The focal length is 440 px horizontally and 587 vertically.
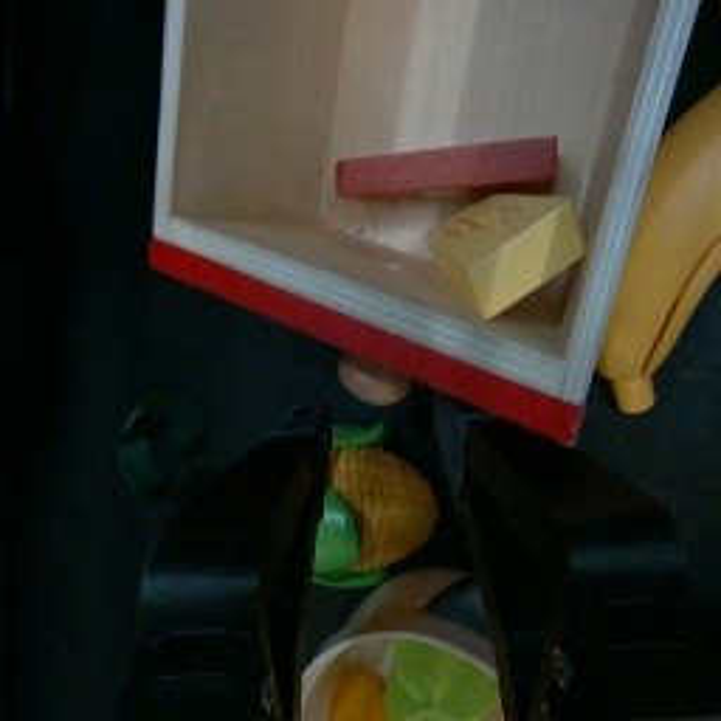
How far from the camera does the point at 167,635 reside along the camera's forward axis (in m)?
0.07

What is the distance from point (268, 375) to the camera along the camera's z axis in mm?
225

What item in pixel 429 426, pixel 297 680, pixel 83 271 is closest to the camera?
pixel 297 680

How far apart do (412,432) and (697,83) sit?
0.473 ft

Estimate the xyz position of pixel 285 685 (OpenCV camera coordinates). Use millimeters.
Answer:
(-16, 54, 97)

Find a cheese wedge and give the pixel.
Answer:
(508, 254)

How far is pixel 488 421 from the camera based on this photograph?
11.4 cm

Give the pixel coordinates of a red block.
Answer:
(446, 170)

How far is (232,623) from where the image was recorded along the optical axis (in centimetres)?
7.0

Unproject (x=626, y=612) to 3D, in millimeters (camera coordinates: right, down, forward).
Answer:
(43, 30, 71)

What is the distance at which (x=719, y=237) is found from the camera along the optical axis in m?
0.13

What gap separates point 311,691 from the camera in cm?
17.6

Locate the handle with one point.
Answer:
(375, 373)

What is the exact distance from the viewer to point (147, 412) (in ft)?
0.82

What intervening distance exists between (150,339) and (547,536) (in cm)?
24.1

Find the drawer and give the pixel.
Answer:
[423,142]

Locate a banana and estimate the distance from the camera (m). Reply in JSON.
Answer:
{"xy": [663, 254], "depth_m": 0.133}

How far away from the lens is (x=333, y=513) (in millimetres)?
178

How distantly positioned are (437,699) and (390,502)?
0.06m

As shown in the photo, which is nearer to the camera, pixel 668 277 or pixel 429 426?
pixel 668 277

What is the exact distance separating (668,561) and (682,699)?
0.01 metres

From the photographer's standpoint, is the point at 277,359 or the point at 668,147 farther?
the point at 277,359
